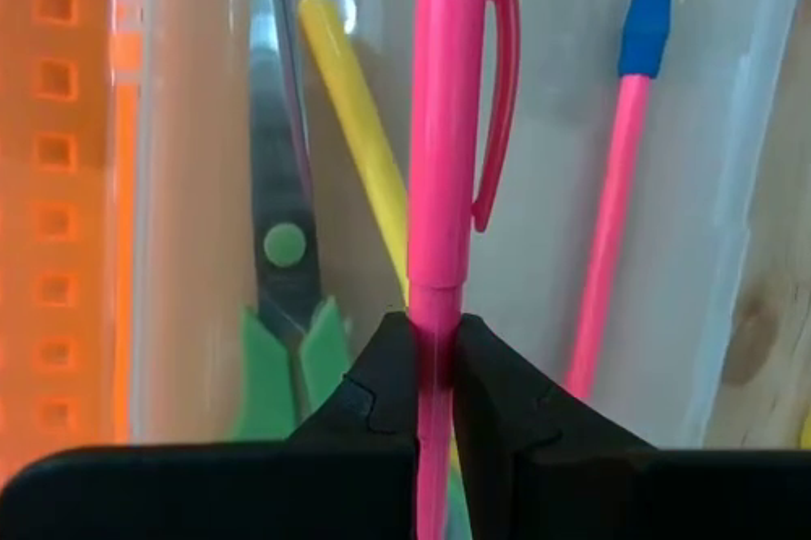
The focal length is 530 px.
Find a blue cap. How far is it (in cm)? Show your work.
Position in the image: (646, 28)
Edge pixels: (625, 24), (669, 31)
Apparent size = √((669 − 625)² + (31 − 24)²) = 45 px
Real size ≈ 1.1 cm
Distance = focal length × real size ÷ apparent size = 530 × 1.1 ÷ 45 = 13.0 cm
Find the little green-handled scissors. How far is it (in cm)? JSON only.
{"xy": [292, 331], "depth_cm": 13.3}
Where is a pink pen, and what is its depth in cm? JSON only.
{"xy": [433, 151], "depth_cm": 8.5}
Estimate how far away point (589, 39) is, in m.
0.141
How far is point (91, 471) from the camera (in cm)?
3.4
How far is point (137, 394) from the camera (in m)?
0.134
